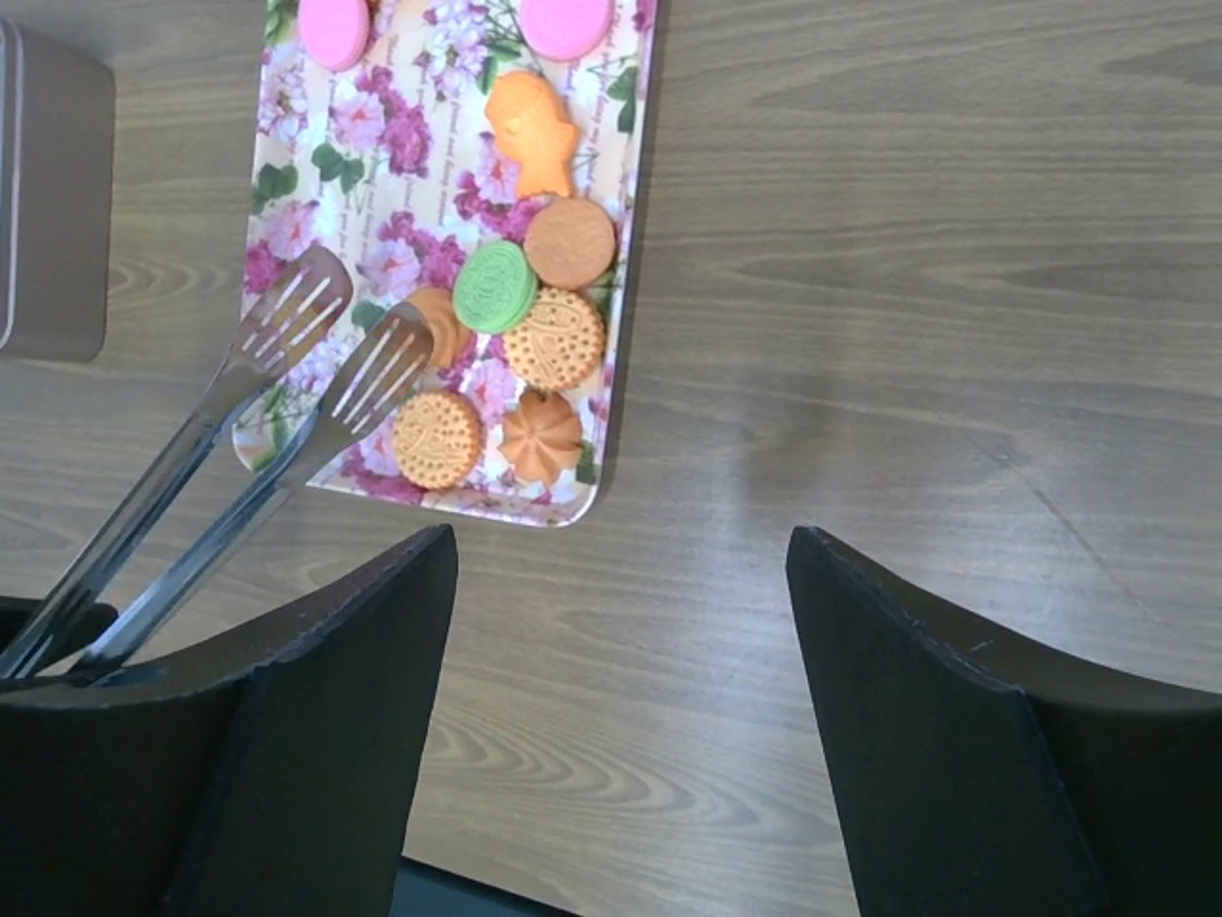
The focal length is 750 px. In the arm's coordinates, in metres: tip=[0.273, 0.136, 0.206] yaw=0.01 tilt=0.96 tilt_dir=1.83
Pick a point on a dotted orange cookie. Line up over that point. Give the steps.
Dotted orange cookie: at (558, 344)
Where the gripper would land: (761, 512)
Offset right in the picture ≈ -0.087 m
Offset up in the picture ≈ 0.076 m
Picture right, in the arm's axes = (cos(yaw), sin(yaw)) = (cos(0.01), sin(0.01)) = (1.000, 0.010)
Picture up, in the arm's axes = (-sin(yaw), cos(yaw)) = (-0.010, 1.000)
Move = offset right * picture right + offset up * picture up = -0.087 * (1.000, 0.010) + 0.076 * (-0.010, 1.000) = (-0.088, 0.075) m
Goal = tip + move = (0.273, 0.136) + (-0.088, 0.075) = (0.185, 0.211) m
Distance to move = sqrt((-0.088)^2 + 0.075^2) = 0.116 m
Lined up to begin with (within 0.02 m)? 0.116 >= 0.02, so no
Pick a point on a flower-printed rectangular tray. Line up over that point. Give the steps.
Flower-printed rectangular tray: at (379, 167)
Where the gripper would land: (761, 512)
Offset right in the picture ≈ -0.189 m
Offset up in the picture ≈ 0.175 m
Picture right, in the arm's axes = (cos(yaw), sin(yaw)) = (cos(0.01), sin(0.01)) = (1.000, 0.010)
Picture up, in the arm's axes = (-sin(yaw), cos(yaw)) = (-0.010, 1.000)
Move = offset right * picture right + offset up * picture up = -0.189 * (1.000, 0.010) + 0.175 * (-0.010, 1.000) = (-0.191, 0.173) m
Goal = tip + move = (0.273, 0.136) + (-0.191, 0.173) = (0.082, 0.309) m
Distance to move = sqrt((-0.191)^2 + 0.173^2) = 0.258 m
Lined up to begin with (within 0.02 m)? 0.258 >= 0.02, so no
